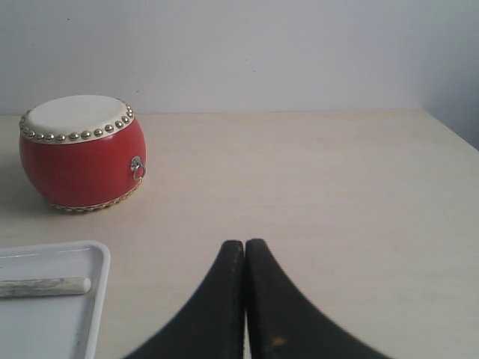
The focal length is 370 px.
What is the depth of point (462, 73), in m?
0.689
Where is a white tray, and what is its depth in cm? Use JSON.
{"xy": [46, 327], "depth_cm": 30.6}
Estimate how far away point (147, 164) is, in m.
0.531
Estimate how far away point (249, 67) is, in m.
0.656
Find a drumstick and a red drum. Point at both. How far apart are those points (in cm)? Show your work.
Drumstick: at (55, 286), depth ≈ 33.2 cm
Red drum: at (84, 149), depth ≈ 38.8 cm
Gap in the image plane ≈ 12.5 cm
Depth gap = 38.8 − 33.2 = 5.6 cm
Distance = √(gap in the image plane² + depth gap²) = √(12.5² + 5.6²) = 13.7 cm
